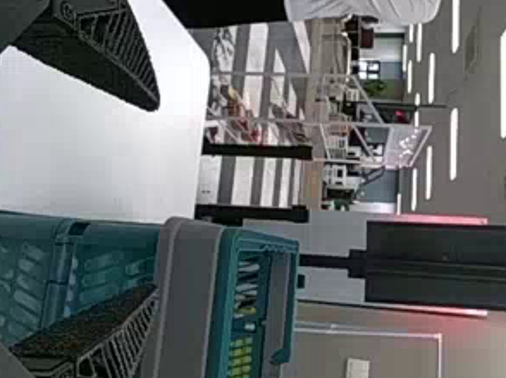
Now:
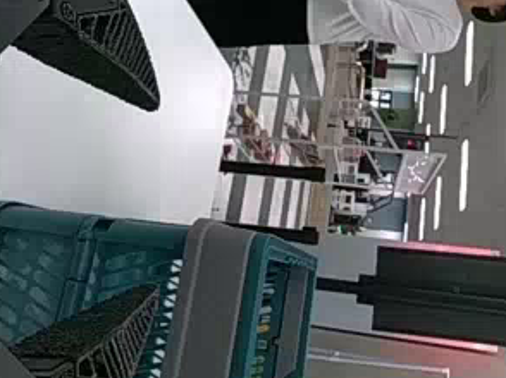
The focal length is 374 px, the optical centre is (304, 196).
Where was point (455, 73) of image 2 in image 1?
[442, 39]
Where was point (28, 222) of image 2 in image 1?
[6, 229]
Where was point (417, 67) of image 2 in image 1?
[404, 35]
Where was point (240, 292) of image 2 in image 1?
[211, 286]
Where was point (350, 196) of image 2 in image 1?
[341, 170]
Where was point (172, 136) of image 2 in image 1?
[149, 129]
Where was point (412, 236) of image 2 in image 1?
[404, 207]
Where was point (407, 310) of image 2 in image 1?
[397, 281]
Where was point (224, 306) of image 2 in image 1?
[198, 300]
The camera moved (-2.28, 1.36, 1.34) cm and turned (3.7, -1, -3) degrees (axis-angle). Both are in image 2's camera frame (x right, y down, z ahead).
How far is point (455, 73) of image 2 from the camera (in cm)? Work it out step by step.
Match in image 1: (442, 39)
Lens distortion: small
Without the rotation = (442, 39) rotated by (-3.7, 1, 3) degrees = (453, 73)
Parallax in x = 453 - 455 = -2 px, too small to triangulate
Estimated depth ~ 603.6 cm
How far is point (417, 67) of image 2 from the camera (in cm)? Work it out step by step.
Match in image 1: (404, 35)
Lens distortion: small
Without the rotation = (404, 35) rotated by (-3.7, 1, 3) degrees = (416, 68)
Parallax in x = 416 - 417 = -1 px, too small to triangulate
Estimated depth ~ 563.9 cm
